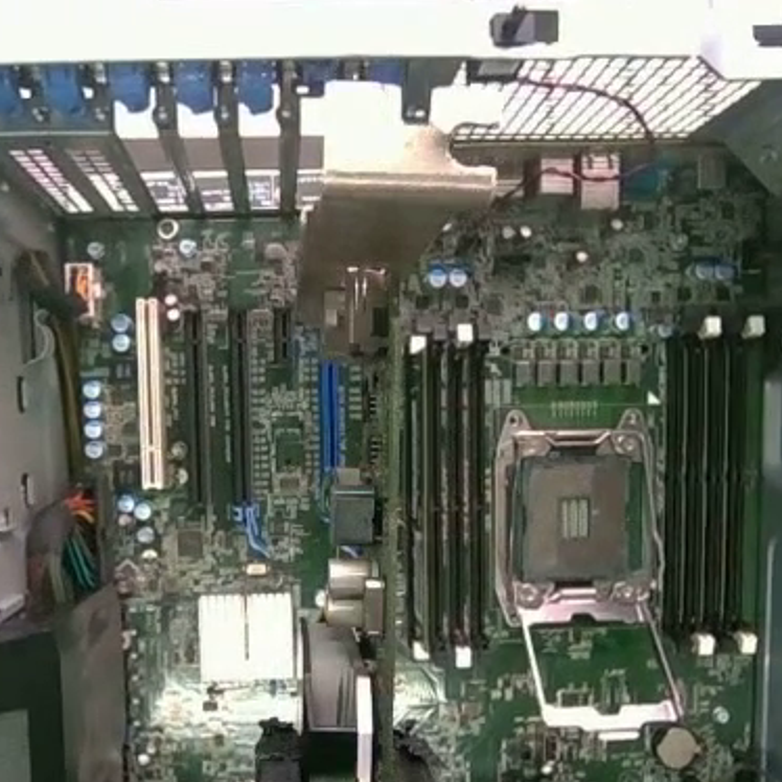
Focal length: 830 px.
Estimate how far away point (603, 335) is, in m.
0.385
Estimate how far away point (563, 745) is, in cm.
40.0
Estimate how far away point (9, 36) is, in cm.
22.6
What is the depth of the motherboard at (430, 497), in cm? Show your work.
Actual size ~ 30.9 cm
Endpoints: (102, 520), (755, 476)
Size in the image = sqrt((755 - 102)**2 + (520 - 476)**2) = 654 px
Depth = focal length * actual size / size in the image = 830 * 30.9 / 654 = 39.2 cm
